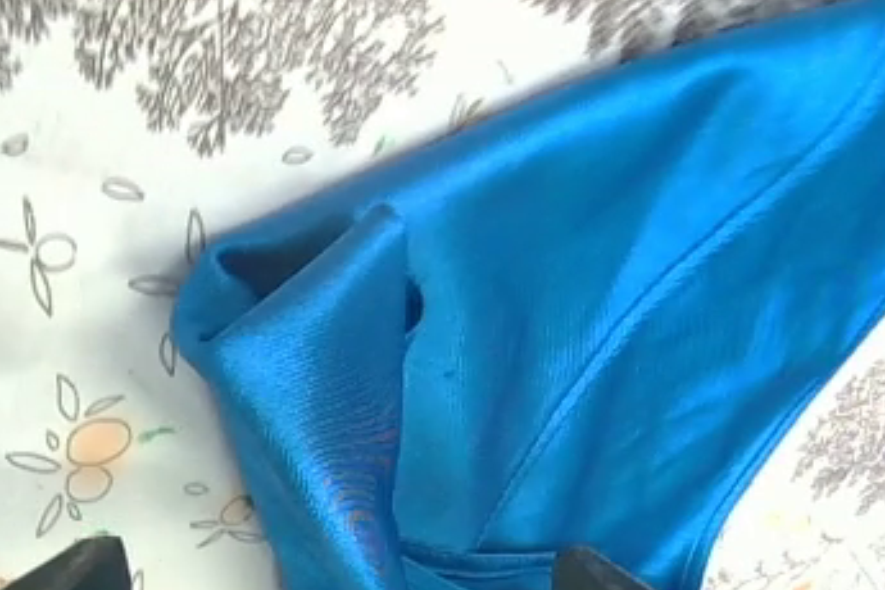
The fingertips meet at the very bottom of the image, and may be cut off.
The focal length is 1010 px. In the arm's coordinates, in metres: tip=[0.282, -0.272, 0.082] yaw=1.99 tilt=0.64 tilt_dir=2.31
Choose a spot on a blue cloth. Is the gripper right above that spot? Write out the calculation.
Blue cloth: at (545, 334)
Going straight down, the gripper lands at: (144, 370)
Offset right in the image ≈ 0.097 m
Offset up in the image ≈ -0.023 m (as if seen from straight overhead; perspective puts the point's pixel above the landing spot)
Image right, in the arm's axes = (cos(yaw), sin(yaw)) = (cos(1.99), sin(1.99)) = (-0.407, 0.913)
Image up, in the arm's axes = (-sin(yaw), cos(yaw)) = (-0.913, -0.407)
Move = offset right × image right + offset up × image up = 0.097 × (-0.407, 0.913) + (-0.023) × (-0.913, -0.407) = (-0.018, 0.098) m
Target = tip + move = (0.282, -0.272) + (-0.018, 0.098) = (0.264, -0.174) m
Length of the move = √((-0.018)² + 0.098²) = 0.100 m
Lined up (within 0.02 m)? 0.100 ≥ 0.02, so no
